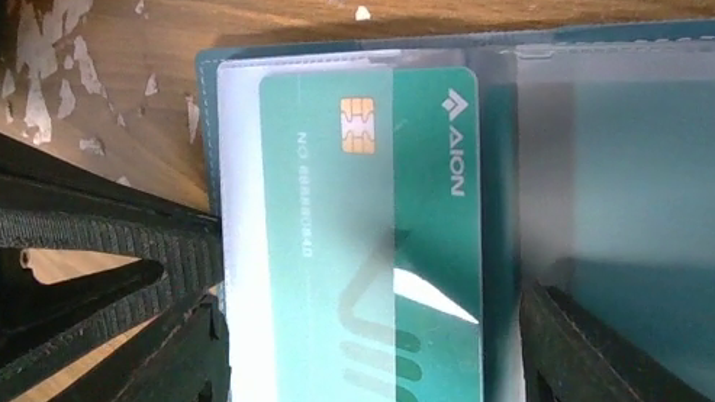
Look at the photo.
[INFO] Aim at the holder located at <660, 151> image vertical direction: up
[INFO] the holder located at <660, 151> horizontal side vs hand: right
[INFO] jaw tip to the green credit card located at <370, 212> distance (meters): 0.022
